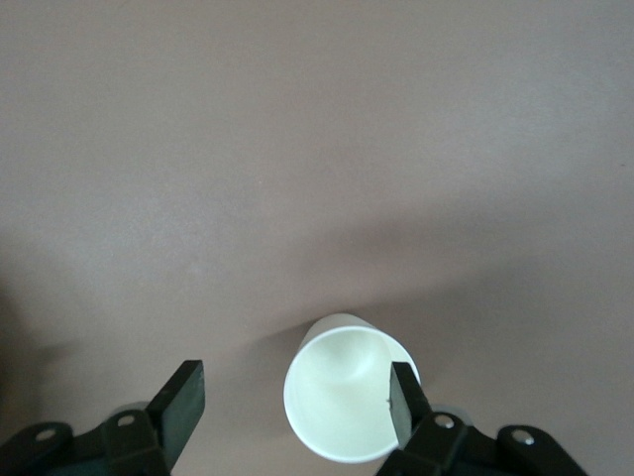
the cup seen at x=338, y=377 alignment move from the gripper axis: 2.4 centimeters to the right, 5.1 centimeters down
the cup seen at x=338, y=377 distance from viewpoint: 29.2 centimeters
